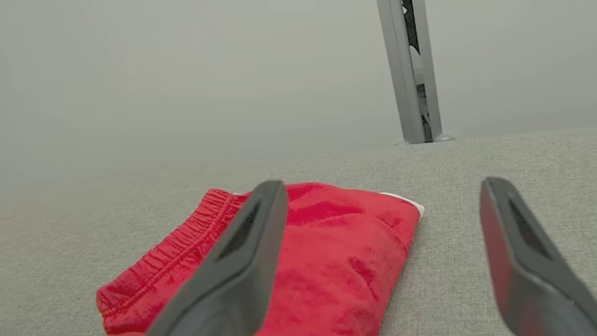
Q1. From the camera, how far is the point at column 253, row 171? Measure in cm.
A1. 51.2 cm

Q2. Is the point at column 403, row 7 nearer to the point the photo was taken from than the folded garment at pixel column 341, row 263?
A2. no

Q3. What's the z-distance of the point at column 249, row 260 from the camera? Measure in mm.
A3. 89 mm

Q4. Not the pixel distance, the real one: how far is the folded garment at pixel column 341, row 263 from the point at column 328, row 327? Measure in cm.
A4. 3.5 cm

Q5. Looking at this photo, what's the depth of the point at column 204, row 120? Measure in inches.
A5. 34.2 in

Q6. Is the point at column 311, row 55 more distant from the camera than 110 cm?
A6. no

